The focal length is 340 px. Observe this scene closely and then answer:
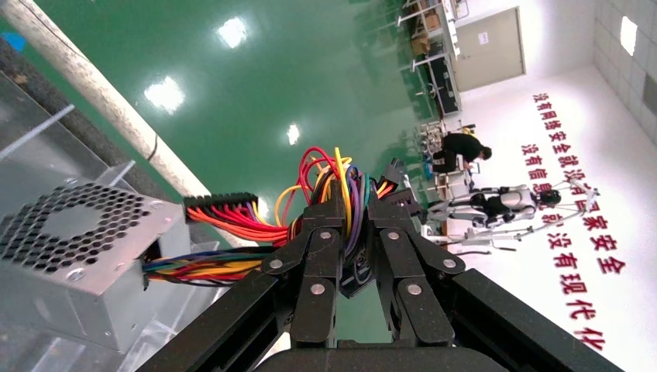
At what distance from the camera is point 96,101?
0.331 metres

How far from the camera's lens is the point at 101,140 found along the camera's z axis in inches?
14.89

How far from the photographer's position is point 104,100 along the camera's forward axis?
0.334 metres

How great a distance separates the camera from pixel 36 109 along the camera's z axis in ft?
1.124

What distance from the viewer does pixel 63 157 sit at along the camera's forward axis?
1.174ft

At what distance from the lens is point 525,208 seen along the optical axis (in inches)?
179.17

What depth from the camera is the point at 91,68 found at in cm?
32.4

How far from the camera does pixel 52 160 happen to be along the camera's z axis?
0.350 metres

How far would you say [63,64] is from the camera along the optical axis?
1.014ft
